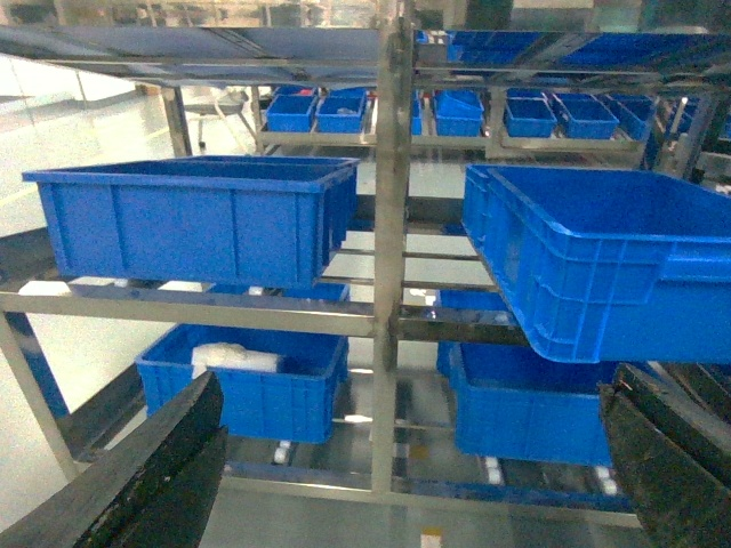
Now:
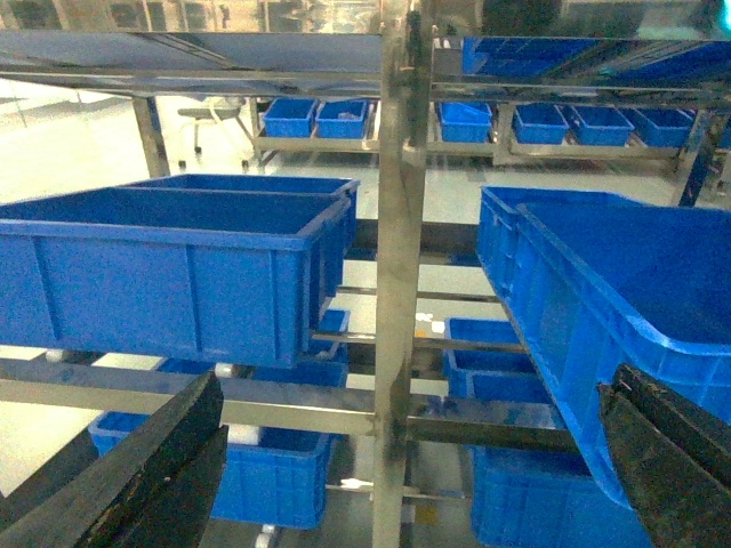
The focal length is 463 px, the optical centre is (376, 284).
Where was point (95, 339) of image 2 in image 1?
[155, 268]
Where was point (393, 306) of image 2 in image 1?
[387, 227]
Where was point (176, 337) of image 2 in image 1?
[219, 265]
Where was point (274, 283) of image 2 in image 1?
[297, 219]
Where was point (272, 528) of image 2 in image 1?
[288, 443]
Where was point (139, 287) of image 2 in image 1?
[192, 224]
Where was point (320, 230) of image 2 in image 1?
[331, 182]
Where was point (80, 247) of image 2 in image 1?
[147, 193]
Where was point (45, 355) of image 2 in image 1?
[114, 284]
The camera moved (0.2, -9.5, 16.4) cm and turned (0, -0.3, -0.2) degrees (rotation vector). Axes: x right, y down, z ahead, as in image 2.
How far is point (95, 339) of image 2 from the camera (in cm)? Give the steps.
In image 1: (155, 268)
Lens distortion: small
Without the rotation = (155, 268) rotated by (0, 0.3, 0.2) degrees = (158, 267)
Shift in y = 267 − 339 = -72 px
Pixels from centre = 267 − 284 = -17 px
Depth = (focal length × move down − pixels from centre × move ahead) ÷ shift = (463 × (-9.5) − (-17) × 16.4) ÷ (-72) = (-4398.5 − (-278.8)) ÷ (-72) = -4119.7 ÷ (-72) = 57.2 cm
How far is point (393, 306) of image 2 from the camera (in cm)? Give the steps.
In image 1: (387, 227)
Lens distortion: small
Without the rotation = (387, 227) rotated by (0, 0.3, 0.2) degrees = (390, 227)
Shift in y = 227 − 306 = -79 px
Pixels from centre = 227 − 284 = -57 px
Depth = (focal length × move down − pixels from centre × move ahead) ÷ shift = (463 × (-9.5) − (-57) × 16.4) ÷ (-79) = (-4398.5 − (-934.8)) ÷ (-79) = -3463.7 ÷ (-79) = 43.8 cm
